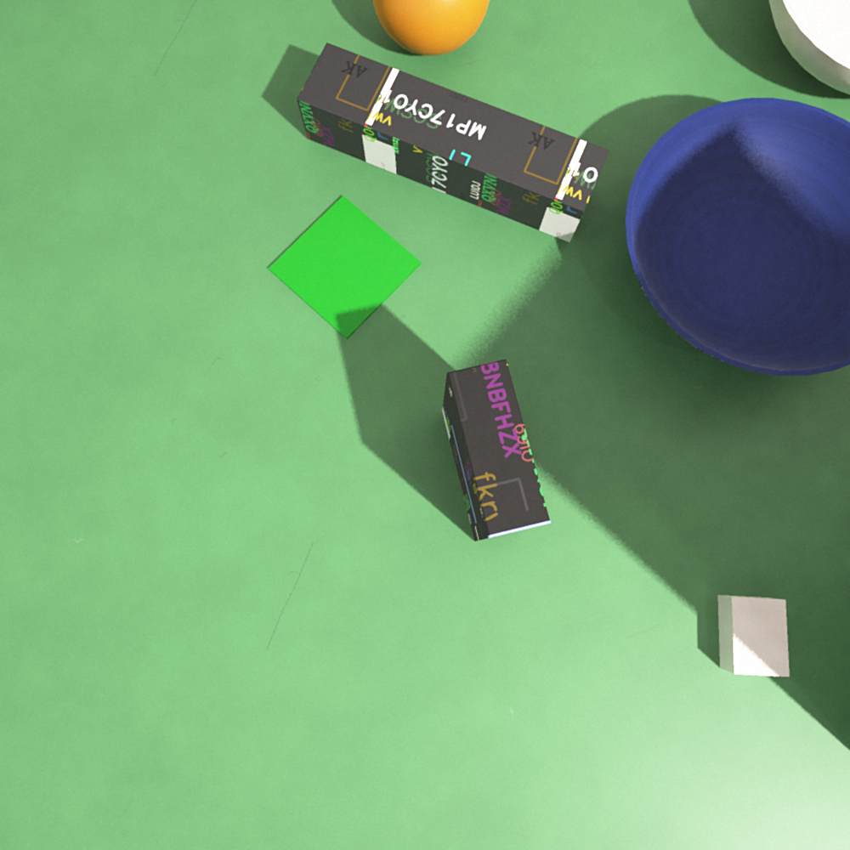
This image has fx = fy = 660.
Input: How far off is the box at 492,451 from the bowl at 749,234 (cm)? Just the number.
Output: 23.8
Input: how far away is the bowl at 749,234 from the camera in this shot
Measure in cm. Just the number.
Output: 40.8
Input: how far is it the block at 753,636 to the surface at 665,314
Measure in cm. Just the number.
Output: 17.6
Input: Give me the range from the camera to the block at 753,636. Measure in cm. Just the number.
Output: 35.0
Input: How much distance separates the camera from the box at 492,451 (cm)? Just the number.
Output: 30.0
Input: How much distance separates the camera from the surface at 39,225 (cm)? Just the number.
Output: 41.3
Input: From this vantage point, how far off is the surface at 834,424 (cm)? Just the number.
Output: 38.9
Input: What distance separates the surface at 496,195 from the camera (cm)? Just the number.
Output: 39.4
